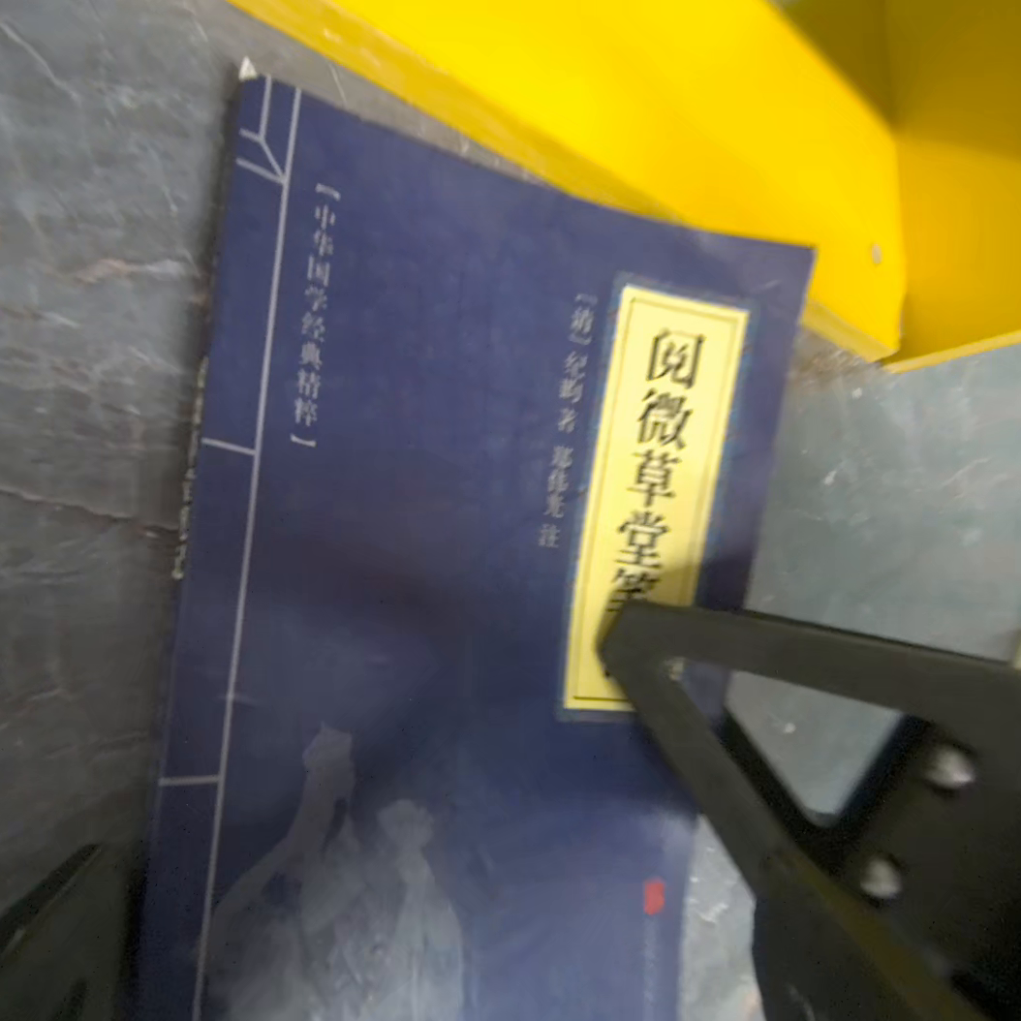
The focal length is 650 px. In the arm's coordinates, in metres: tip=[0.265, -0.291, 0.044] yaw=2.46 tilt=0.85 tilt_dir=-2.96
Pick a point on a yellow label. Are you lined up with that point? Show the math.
Yellow label: pixel (674, 367)
Spot straight below the gripper: (336, 837)
Gap right in the image ≈ 0.072 m
Gap up in the image ≈ 0.089 m
Image right, in the arm's axes = (cos(yaw), sin(yaw)) = (cos(2.46), sin(2.46)) = (-0.777, 0.630)
Image up, in the arm's axes = (-sin(yaw), cos(yaw)) = (-0.630, -0.777)
Move = gap right × image right + gap up × image up = 0.072 × (-0.777, 0.630) + 0.089 × (-0.630, -0.777) = (-0.112, -0.024) m
Target = tip + move = (0.265, -0.291) + (-0.112, -0.024) = (0.153, -0.315) m
Distance to move = √((-0.112)² + (-0.024)²) = 0.115 m
Lined up (within 0.02 m)? 0.115 ≥ 0.02, so no
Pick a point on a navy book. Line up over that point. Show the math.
Navy book: pixel (500, 362)
Spot straight below the gripper: (336, 837)
Gap right in the image ≈ 0.030 m
Gap up in the image ≈ 0.086 m
Image right, in the arm's axes = (cos(yaw), sin(yaw)) = (cos(2.46), sin(2.46)) = (-0.777, 0.630)
Image up, in the arm's axes = (-sin(yaw), cos(yaw)) = (-0.630, -0.777)
Move = gap right × image right + gap up × image up = 0.030 × (-0.777, 0.630) + 0.086 × (-0.630, -0.777) = (-0.077, -0.048) m
Target = tip + move = (0.265, -0.291) + (-0.077, -0.048) = (0.188, -0.339) m
Distance to move = √((-0.077)² + (-0.048)²) = 0.091 m
Lined up before the move (within 0.02 m)? 0.091 ≥ 0.02, so no
